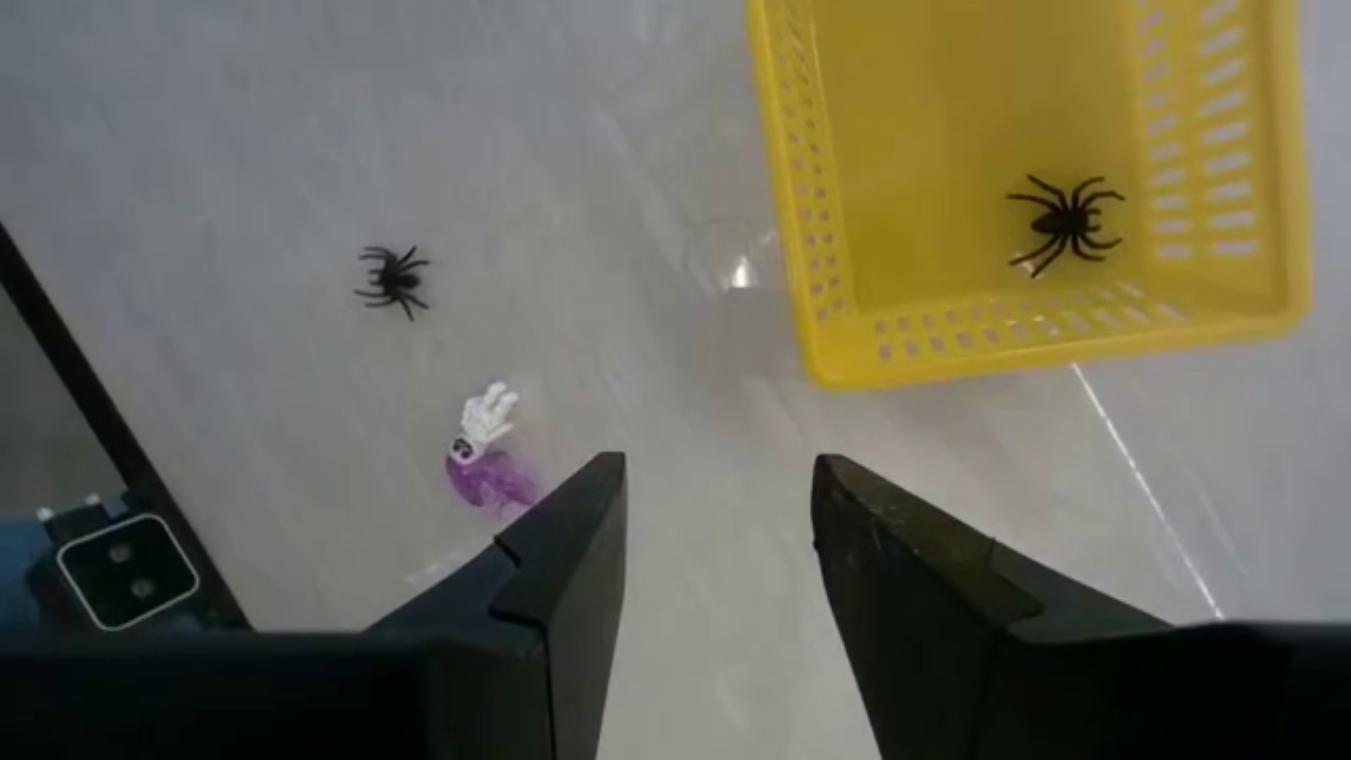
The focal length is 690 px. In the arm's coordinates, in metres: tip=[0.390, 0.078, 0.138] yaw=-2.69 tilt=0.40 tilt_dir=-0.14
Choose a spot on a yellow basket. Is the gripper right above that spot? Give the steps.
Yellow basket: pixel (936, 98)
Going straight down, the gripper lands at: (833, 377)
Offset right in the picture ≈ 0.030 m
Offset up in the picture ≈ 0.089 m
Picture right, in the arm's axes = (cos(yaw), sin(yaw)) = (cos(-2.69), sin(-2.69)) = (-0.900, -0.436)
Picture up, in the arm's axes = (-sin(yaw), cos(yaw)) = (0.436, -0.900)
Move = offset right * picture right + offset up * picture up = 0.030 * (-0.900, -0.436) + 0.089 * (0.436, -0.900) = (0.012, -0.093) m
New position = tip + move = (0.390, 0.078) + (0.012, -0.093) = (0.402, -0.015) m
Length of the move = sqrt(0.012^2 + (-0.093)^2) = 0.094 m
Lined up (within 0.02 m)? 0.094 >= 0.02, so no
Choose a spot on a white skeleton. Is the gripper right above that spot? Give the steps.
White skeleton: pixel (486, 425)
Going straight down, the gripper lands at: (833, 377)
Offset right in the picture ≈ -0.127 m
Offset up in the picture ≈ -0.022 m
Picture right, in the arm's axes = (cos(yaw), sin(yaw)) = (cos(-2.69), sin(-2.69)) = (-0.900, -0.436)
Picture up, in the arm's axes = (-sin(yaw), cos(yaw)) = (0.436, -0.900)
Move = offset right * picture right + offset up * picture up = -0.127 * (-0.900, -0.436) + (-0.022) * (0.436, -0.900) = (0.105, 0.075) m
New position = tip + move = (0.390, 0.078) + (0.105, 0.075) = (0.495, 0.153) m
Length of the move = sqrt(0.105^2 + 0.075^2) = 0.129 m
Lined up (within 0.02 m)? 0.129 >= 0.02, so no
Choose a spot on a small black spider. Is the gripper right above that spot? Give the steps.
Small black spider: pixel (1062, 222)
Going straight down, the gripper lands at: (833, 377)
Offset right in the picture ≈ 0.067 m
Offset up in the picture ≈ 0.051 m
Picture right, in the arm's axes = (cos(yaw), sin(yaw)) = (cos(-2.69), sin(-2.69)) = (-0.900, -0.436)
Picture up, in the arm's axes = (-sin(yaw), cos(yaw)) = (0.436, -0.900)
Move = offset right * picture right + offset up * picture up = 0.067 * (-0.900, -0.436) + 0.051 * (0.436, -0.900) = (-0.038, -0.075) m
New position = tip + move = (0.390, 0.078) + (-0.038, -0.075) = (0.352, 0.003) m
Length of the move = sqrt((-0.038)^2 + (-0.075)^2) = 0.084 m
Lined up (within 0.02 m)? 0.084 >= 0.02, so no
